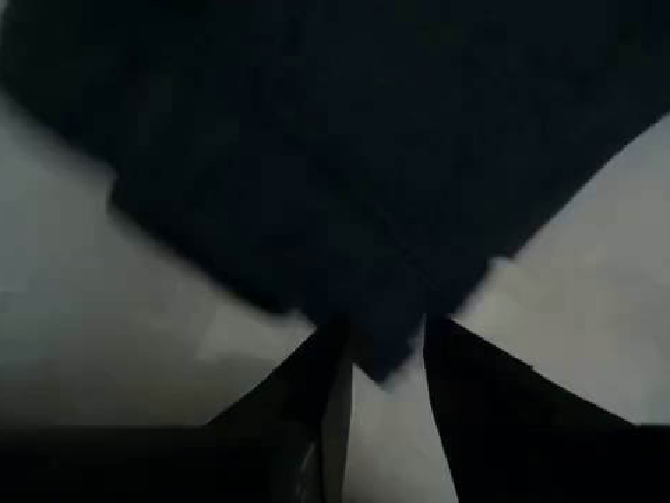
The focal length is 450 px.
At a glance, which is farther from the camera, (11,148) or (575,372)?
(575,372)

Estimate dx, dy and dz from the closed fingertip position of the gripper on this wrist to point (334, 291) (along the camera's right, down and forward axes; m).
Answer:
(-0.015, -0.006, 0.052)

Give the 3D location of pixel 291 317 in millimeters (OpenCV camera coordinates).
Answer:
(-15, 23, 160)

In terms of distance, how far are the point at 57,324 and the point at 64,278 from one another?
1.5 centimetres

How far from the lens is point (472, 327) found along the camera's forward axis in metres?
0.17

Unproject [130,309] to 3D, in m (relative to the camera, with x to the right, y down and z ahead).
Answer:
(-0.066, 0.019, 0.149)

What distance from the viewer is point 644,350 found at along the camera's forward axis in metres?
0.19

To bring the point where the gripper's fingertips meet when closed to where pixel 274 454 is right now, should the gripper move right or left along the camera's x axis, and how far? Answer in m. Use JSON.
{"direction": "left", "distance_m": 0.020}

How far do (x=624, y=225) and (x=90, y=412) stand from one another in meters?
0.21

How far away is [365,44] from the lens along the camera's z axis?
148mm

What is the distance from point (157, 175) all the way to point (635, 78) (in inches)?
7.06

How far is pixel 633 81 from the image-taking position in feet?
0.56

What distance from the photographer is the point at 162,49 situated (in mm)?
137

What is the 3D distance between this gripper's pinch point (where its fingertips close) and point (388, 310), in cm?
5.7

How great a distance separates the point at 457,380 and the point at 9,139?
139 millimetres

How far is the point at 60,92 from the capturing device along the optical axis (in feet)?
0.44

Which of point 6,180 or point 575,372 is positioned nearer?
point 6,180

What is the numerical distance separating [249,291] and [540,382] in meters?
0.11

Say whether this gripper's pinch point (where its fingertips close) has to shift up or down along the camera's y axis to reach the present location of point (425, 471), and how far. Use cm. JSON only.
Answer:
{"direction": "down", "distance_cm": 7.0}

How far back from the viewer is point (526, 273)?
0.17 m

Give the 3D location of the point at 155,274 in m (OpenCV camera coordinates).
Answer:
(-0.058, 0.007, 0.149)

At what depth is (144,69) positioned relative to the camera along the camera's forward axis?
0.448 ft

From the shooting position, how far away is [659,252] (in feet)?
0.61
